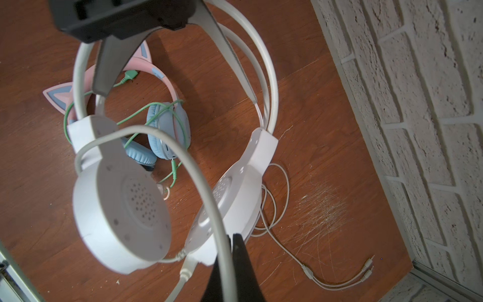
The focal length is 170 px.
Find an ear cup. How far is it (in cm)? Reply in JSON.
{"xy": [138, 152], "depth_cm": 24.6}
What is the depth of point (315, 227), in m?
0.396
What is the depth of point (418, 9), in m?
0.272
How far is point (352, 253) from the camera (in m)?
0.421
